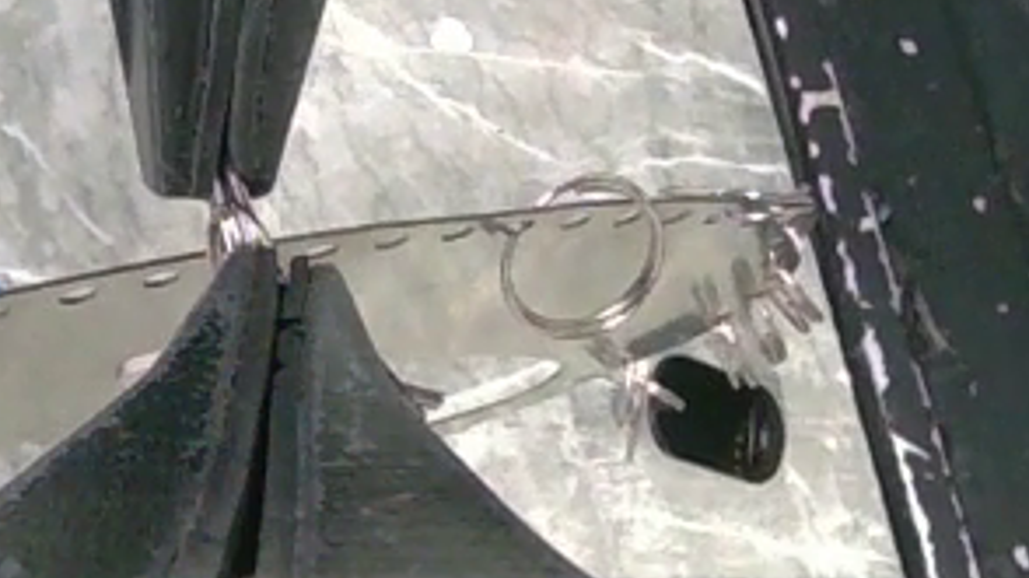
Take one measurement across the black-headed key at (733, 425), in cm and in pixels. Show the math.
Physical span ≈ 3.2 cm
Edge pixels: (648, 396), (784, 442)
Apparent span = √((784 - 648)² + (442 - 396)²) = 144 px
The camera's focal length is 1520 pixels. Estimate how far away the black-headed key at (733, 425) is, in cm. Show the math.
Depth = focal length × physical span / apparent span = 1520 × 3.2 / 144 = 33.8 cm
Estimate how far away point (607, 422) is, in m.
0.349
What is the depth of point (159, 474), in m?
0.092
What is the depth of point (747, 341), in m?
0.345
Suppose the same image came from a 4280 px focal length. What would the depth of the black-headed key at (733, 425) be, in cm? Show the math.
Depth = focal length × physical span / apparent span = 4280 × 3.2 / 144 = 95.1 cm
